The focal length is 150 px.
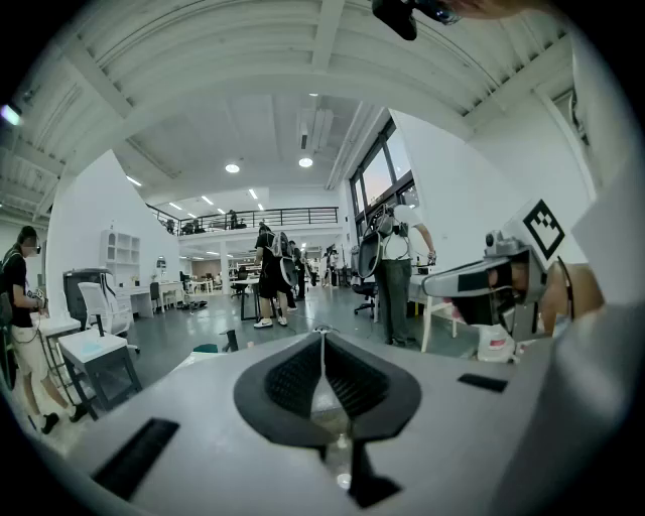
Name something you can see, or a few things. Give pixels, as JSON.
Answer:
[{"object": "faucet", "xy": [230, 342]}]

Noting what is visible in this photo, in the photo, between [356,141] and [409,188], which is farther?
[356,141]

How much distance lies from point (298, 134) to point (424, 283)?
5.761m

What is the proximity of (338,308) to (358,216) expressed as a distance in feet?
13.160

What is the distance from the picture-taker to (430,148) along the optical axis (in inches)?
77.51

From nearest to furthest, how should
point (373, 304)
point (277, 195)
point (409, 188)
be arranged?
point (373, 304) < point (409, 188) < point (277, 195)

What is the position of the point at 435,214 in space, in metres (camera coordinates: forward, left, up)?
(2.196, -1.951, 0.746)

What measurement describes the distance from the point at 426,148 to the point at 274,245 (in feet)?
10.299

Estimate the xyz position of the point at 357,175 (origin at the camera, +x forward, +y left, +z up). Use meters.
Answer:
(5.731, -1.461, 3.369)

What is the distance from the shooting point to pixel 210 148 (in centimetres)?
441.8

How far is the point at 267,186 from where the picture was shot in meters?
6.675

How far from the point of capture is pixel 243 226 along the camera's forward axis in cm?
652.7

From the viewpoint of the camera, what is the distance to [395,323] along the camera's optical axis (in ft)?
5.217

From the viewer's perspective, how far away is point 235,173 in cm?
610.4

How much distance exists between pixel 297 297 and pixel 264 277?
2.538 m

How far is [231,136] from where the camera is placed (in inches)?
165.04

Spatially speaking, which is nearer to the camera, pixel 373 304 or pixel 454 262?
pixel 454 262

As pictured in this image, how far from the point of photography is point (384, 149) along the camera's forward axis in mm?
3588
